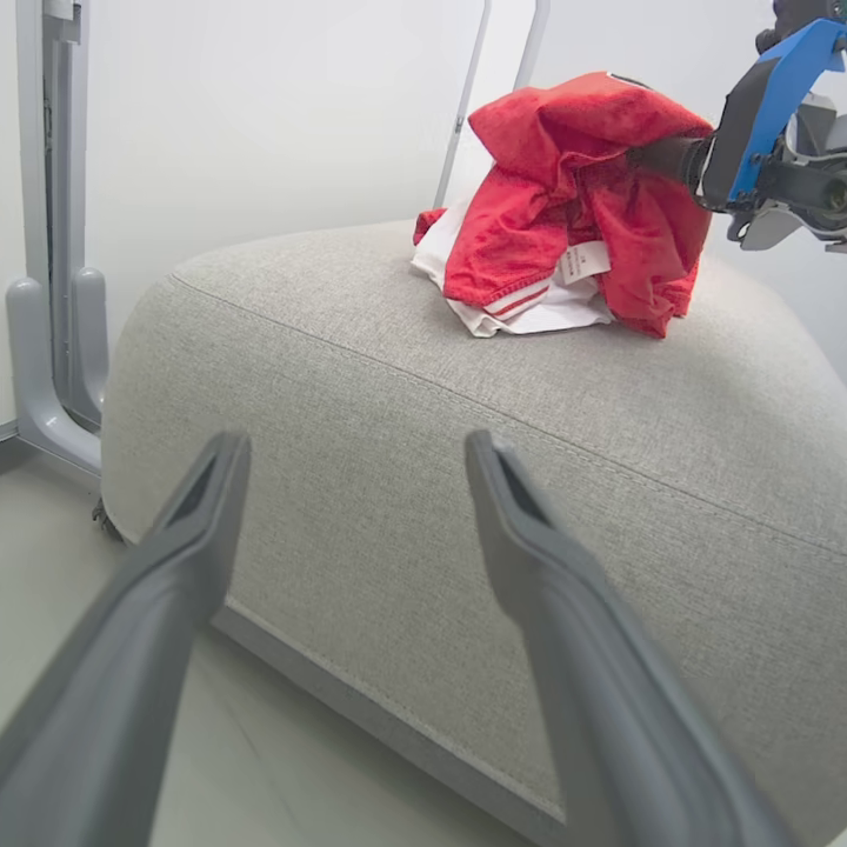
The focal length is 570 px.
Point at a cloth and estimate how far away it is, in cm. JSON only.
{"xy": [564, 195], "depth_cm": 35.7}
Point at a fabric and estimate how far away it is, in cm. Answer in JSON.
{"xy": [705, 457], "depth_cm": 29.3}
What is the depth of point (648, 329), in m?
0.393
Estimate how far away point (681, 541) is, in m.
0.274
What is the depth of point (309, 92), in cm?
87.9
